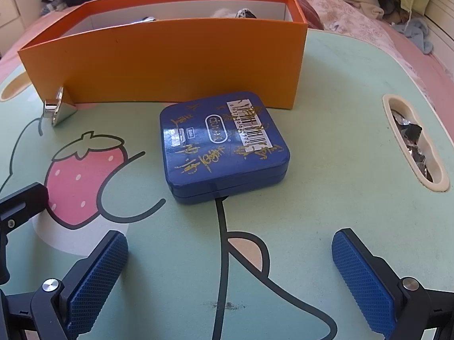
farther one between the blue tin and the orange box @ (174, 57):
The orange box.
the blue tin width (real):
63 mm.
